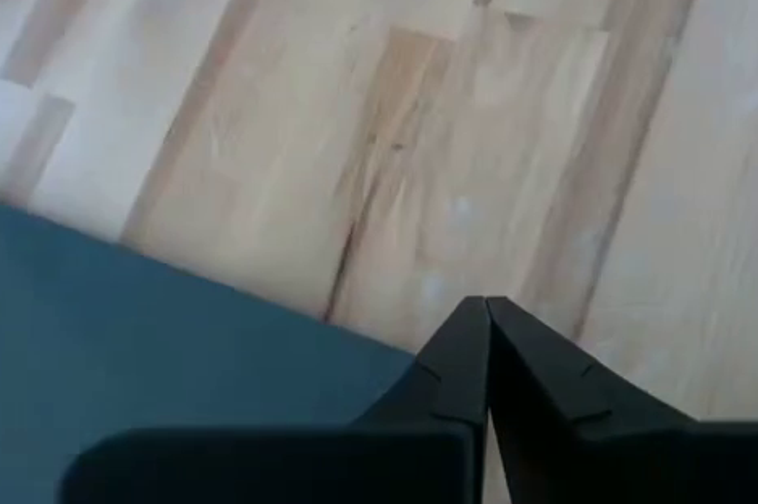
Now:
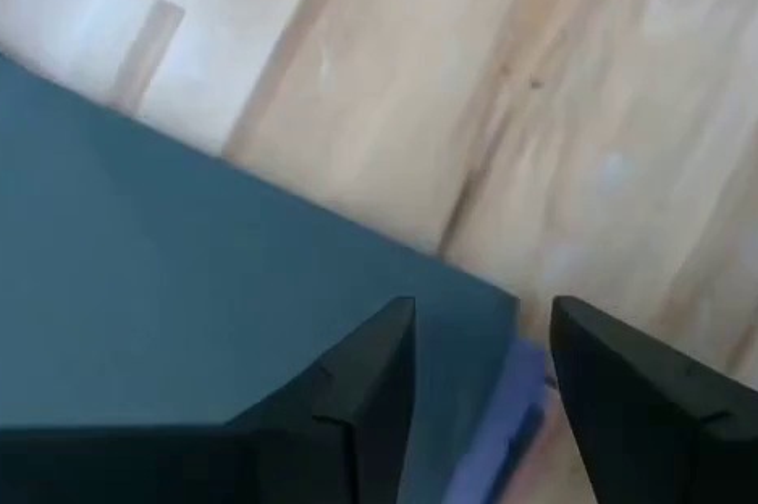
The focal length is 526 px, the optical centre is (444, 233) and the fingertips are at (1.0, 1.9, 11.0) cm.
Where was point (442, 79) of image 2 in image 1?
[320, 150]
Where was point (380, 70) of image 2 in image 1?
[266, 146]
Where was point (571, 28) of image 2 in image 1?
[420, 100]
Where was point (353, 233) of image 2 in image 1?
[256, 306]
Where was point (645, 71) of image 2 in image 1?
[480, 130]
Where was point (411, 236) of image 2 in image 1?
[307, 289]
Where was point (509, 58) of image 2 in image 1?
[375, 127]
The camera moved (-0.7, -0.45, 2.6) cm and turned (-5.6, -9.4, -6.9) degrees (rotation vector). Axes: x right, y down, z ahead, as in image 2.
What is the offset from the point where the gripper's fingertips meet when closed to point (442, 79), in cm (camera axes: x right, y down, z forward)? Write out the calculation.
In image 1: (320, 150)
Lens distortion: small
Corrected for the turn = (320, 150) rotated by (5.6, 9.4, 6.9) degrees = (420, 90)
Disparity in x = 420 - 442 = -22 px
Pixels from centre = 420 - 444 = -24 px
Depth = (focal length × move right - pixels from centre × move ahead) / disparity = (526 × (-0.7) - (-24) × 2.6) / (-22) = (-368.2 - (-62.4)) / (-22) = -305.8 / (-22) = 13.9 cm
Right of the camera = (x - centre x) × depth / focal length = (442 - 444) × 13.9 / 526 = -0.1 cm
Down from the camera = (y - centre y) × depth / focal length = (79 - 233) × 13.9 / 526 = -4.1 cm
From the fingertips = (right, down, depth) - fingertips = (-0.1, -4.1, 13.9) - (1.0, 1.9, 11.0) = (-1.1, -6.0, 2.9) cm
Between the fingers? no
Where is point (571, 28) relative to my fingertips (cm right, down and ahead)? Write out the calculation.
In image 1: (420, 100)
Lens distortion: small
Corrected for the turn = (420, 100) rotated by (5.6, 9.4, 6.9) degrees = (527, 46)
Disparity in x = 527 - 571 = -44 px
Pixels from centre = 527 - 444 = 83 px
Depth = (focal length × move right - pixels from centre × move ahead) / disparity = (526 × (-0.7) - 83 × 2.6) / (-44) = (-368.2 - 215.8) / (-44) = -584 / (-44) = 13.3 cm
Right of the camera = (x - centre x) × depth / focal length = (571 - 444) × 13.3 / 526 = 3.2 cm
Down from the camera = (y - centre y) × depth / focal length = (28 - 233) × 13.3 / 526 = -5.2 cm
From the fingertips = (right, down, depth) - fingertips = (3.2, -5.2, 13.3) - (1.0, 1.9, 11.0) = (2.2, -7.1, 2.3) cm
Between the fingers? no
